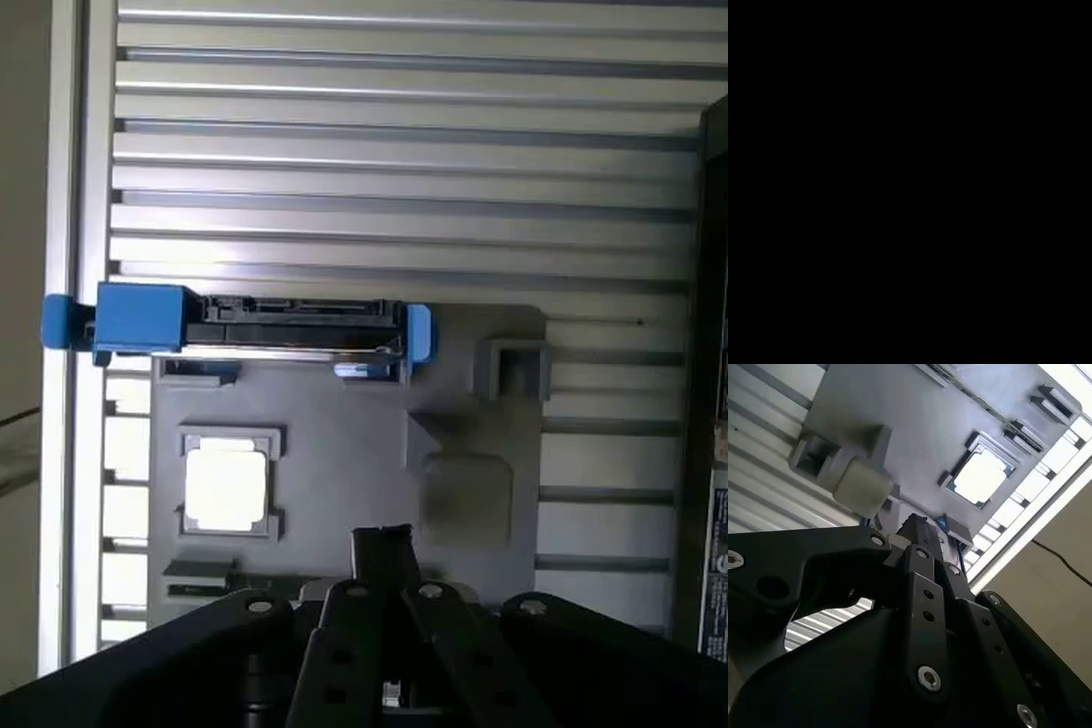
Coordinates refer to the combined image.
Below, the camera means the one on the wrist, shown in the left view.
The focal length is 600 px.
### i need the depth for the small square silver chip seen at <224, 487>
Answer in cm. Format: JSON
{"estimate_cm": 31.5}

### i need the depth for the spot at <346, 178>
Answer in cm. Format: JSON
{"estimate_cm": 33.4}

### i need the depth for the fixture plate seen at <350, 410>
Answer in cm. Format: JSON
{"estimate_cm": 33.0}

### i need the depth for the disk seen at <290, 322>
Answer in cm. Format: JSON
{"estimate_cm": 18.3}

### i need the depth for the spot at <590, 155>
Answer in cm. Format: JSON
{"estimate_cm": 33.7}

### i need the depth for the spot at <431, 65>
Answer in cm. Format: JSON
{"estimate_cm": 33.4}

